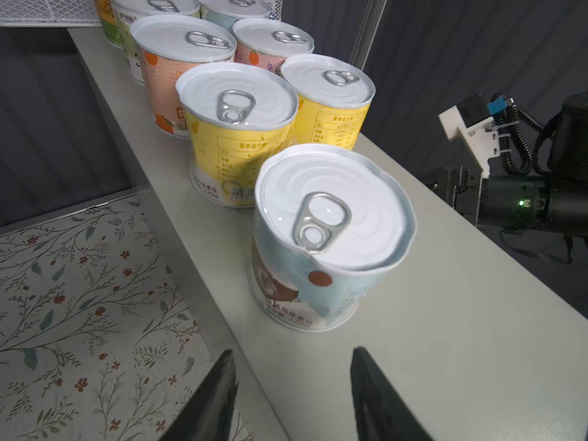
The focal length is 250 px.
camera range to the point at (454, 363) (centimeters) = 14.1
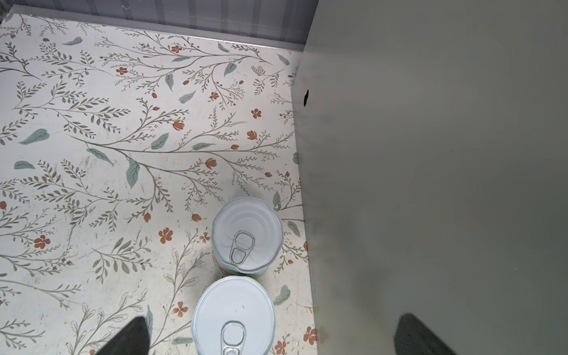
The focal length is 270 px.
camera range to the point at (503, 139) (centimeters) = 11.1
